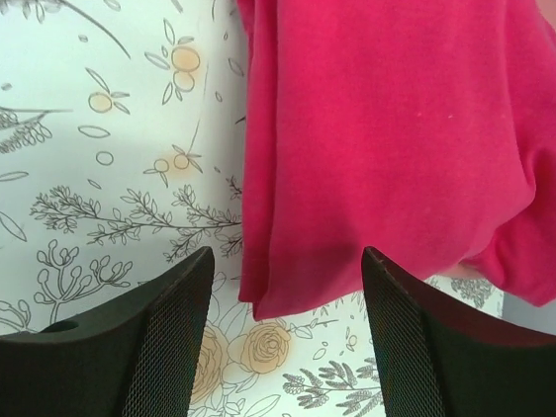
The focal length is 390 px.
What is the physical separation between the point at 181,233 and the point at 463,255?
13.5cm

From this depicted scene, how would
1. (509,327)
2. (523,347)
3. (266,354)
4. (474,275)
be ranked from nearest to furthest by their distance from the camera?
1. (523,347)
2. (509,327)
3. (266,354)
4. (474,275)

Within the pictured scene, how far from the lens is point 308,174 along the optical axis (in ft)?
0.506

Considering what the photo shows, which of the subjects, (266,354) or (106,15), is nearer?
(106,15)

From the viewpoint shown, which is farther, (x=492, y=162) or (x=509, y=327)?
(x=492, y=162)

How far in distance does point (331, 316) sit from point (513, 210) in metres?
0.110

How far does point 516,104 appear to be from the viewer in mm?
184

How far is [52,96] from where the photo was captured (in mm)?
152

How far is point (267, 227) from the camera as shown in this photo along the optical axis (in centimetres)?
15.7

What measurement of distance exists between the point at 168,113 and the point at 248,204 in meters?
0.059

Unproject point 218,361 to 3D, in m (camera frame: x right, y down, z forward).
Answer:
(-0.028, 0.073, 0.187)

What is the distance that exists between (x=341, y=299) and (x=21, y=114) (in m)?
0.175

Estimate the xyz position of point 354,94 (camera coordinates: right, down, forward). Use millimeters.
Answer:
(31, -47, 157)

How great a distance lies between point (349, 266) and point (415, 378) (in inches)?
3.18

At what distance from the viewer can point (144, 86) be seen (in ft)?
0.551

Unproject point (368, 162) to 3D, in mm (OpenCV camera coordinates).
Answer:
(38, -19, 161)

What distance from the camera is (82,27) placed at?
0.512ft

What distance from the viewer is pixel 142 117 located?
0.168 metres

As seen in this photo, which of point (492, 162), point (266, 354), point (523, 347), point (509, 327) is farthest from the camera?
point (266, 354)

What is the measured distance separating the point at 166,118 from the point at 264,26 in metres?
0.058

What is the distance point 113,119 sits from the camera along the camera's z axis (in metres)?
0.162

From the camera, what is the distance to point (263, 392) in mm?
198
